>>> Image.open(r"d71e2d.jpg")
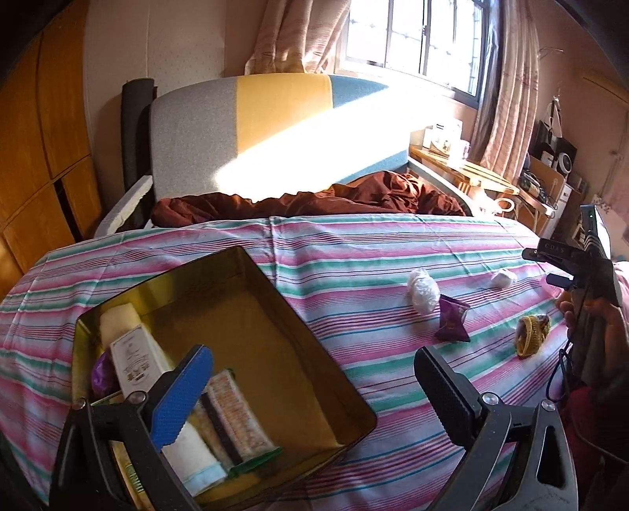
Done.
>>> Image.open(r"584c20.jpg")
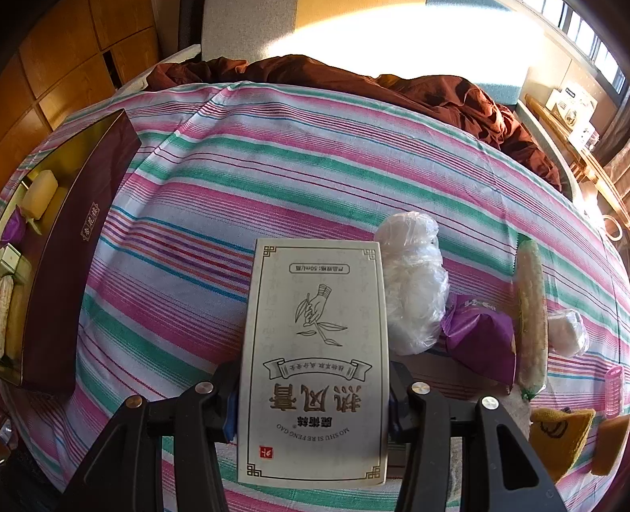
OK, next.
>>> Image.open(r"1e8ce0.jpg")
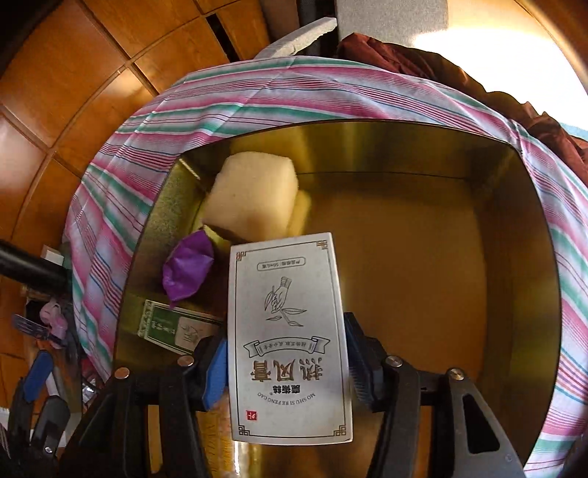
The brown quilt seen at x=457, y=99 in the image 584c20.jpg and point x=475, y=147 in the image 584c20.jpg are 19.1 centimetres apart.
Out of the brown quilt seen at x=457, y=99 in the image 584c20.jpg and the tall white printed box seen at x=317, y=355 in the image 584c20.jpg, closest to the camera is the tall white printed box.
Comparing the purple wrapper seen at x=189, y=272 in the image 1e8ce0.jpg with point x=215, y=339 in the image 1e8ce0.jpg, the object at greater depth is the purple wrapper seen at x=189, y=272 in the image 1e8ce0.jpg.
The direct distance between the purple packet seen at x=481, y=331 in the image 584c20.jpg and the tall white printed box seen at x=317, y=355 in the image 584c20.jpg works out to 8.7 centimetres.
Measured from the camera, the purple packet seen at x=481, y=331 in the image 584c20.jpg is 10.1 centimetres away.
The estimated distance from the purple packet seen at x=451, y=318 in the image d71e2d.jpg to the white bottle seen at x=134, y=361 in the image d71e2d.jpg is 37.2 centimetres.
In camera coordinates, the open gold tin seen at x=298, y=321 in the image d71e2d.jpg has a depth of 23.8 centimetres.
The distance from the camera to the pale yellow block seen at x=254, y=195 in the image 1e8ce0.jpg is 14.5 centimetres.
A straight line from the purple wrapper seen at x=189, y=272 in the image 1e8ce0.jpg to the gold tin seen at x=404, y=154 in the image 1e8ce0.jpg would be 17.2 centimetres long.
